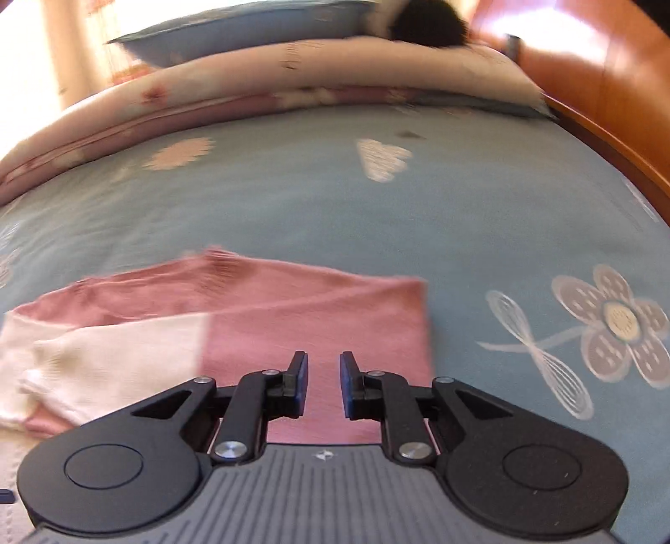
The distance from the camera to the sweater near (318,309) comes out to 23.1 cm.
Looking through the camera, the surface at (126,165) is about 54.2 cm away.
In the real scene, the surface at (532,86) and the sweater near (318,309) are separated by 75.3 cm, point to point.
